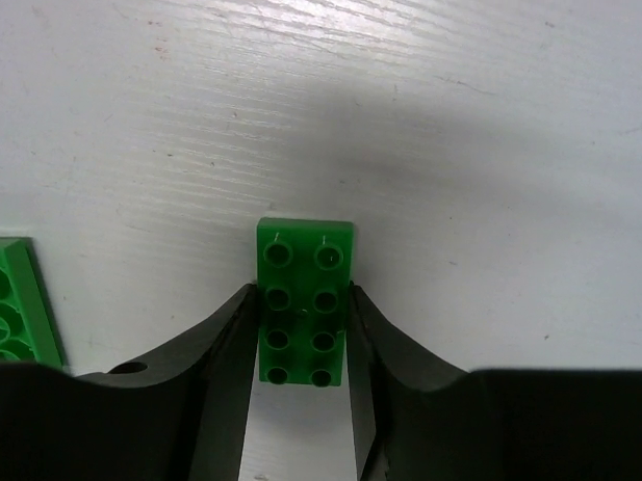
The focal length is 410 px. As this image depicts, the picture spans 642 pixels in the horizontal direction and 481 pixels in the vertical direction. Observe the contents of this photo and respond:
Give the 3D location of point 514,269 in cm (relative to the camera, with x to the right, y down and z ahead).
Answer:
(6.9, 1.0, 14.4)

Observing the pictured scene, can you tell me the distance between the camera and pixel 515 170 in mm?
131

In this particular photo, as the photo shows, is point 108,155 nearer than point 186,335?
No

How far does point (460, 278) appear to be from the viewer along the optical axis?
0.477 feet

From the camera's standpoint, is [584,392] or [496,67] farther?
[496,67]

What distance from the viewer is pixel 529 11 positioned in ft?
0.378

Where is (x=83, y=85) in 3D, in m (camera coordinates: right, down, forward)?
(-0.072, -0.047, 0.124)

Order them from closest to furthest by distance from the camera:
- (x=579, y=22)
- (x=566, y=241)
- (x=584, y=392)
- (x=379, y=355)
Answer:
(x=584, y=392), (x=379, y=355), (x=579, y=22), (x=566, y=241)

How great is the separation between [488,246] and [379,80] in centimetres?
6.7

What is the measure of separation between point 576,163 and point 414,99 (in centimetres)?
5.7

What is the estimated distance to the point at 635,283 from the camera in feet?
0.476

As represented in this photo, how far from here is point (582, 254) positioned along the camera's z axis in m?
0.141

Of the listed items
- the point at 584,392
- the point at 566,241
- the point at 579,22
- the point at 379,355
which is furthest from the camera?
the point at 566,241

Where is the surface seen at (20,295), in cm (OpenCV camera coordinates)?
(-10.5, 1.9, 14.0)

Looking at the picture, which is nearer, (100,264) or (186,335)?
(186,335)

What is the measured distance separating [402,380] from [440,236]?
0.082 metres

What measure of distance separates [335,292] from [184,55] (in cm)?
8.6

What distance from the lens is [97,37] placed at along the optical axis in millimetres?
119

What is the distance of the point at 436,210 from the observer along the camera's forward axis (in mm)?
137

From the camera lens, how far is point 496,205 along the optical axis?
0.445 ft

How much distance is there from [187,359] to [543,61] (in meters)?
0.126

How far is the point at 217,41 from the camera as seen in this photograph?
0.119m

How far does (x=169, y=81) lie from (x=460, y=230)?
10.5cm
